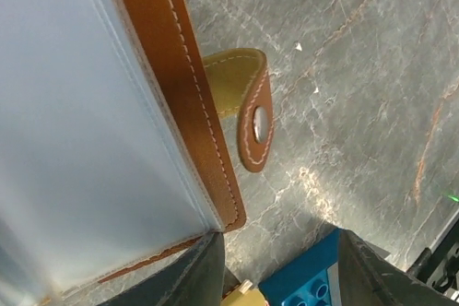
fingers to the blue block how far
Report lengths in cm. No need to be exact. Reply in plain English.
About 6 centimeters.
